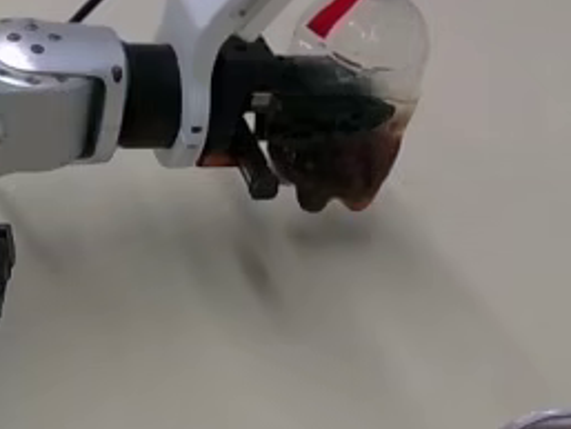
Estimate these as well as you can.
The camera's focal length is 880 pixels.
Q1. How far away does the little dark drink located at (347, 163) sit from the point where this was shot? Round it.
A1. I'd estimate 0.44 m.

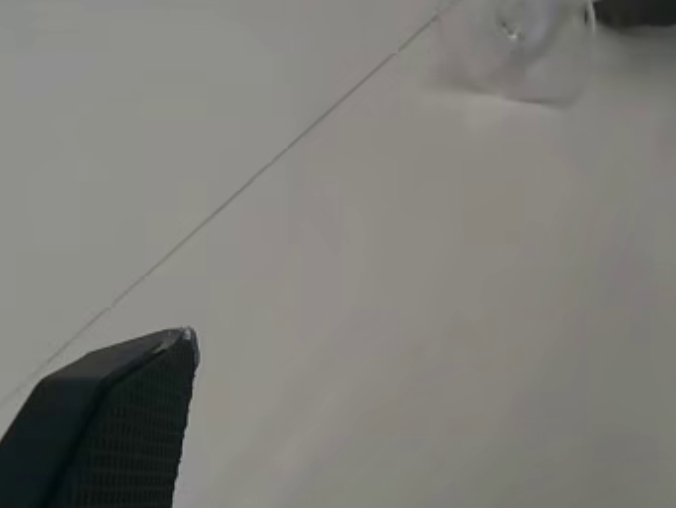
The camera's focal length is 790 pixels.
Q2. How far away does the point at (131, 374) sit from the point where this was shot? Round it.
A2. I'd estimate 0.08 m.

